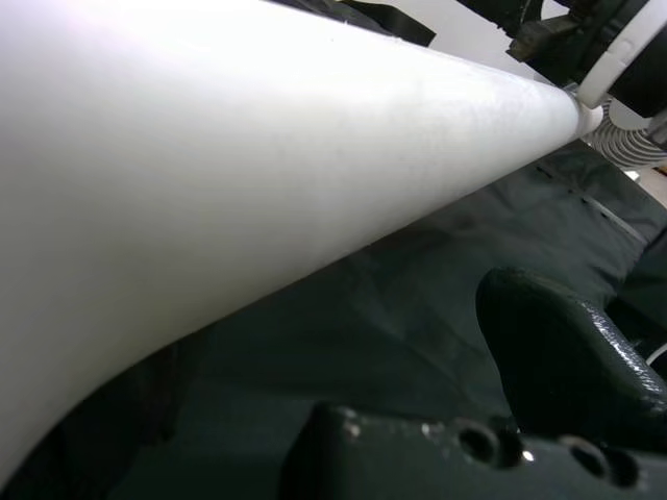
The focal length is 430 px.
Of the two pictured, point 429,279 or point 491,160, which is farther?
point 429,279

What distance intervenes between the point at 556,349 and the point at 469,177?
6.5 cm

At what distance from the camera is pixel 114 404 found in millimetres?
64

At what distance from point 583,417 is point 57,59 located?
84 mm

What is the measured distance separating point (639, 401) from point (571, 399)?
0.42 inches

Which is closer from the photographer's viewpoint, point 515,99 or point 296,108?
point 296,108

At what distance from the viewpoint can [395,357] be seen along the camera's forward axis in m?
0.19

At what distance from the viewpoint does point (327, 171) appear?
0.07 m

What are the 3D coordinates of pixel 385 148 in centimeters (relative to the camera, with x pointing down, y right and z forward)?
(-1.9, 0.9, 8.2)

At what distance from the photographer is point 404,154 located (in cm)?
8.9

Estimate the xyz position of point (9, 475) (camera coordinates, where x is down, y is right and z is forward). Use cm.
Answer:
(2.9, -4.2, 5.4)

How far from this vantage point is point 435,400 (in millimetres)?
179

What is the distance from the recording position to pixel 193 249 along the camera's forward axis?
0.05 metres

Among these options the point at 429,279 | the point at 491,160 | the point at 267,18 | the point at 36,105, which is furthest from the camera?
the point at 429,279

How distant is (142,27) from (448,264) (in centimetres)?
22.4

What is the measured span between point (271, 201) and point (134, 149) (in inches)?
0.76

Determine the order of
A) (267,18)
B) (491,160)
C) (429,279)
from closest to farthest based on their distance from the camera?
(267,18) → (491,160) → (429,279)

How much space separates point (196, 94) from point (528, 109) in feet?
0.46

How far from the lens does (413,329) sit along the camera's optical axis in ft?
0.68

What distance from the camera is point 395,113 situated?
0.277ft

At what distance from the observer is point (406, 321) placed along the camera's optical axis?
0.21 meters

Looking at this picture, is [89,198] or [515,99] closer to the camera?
[89,198]

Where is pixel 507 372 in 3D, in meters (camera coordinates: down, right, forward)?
(0.025, 0.034, 0.086)
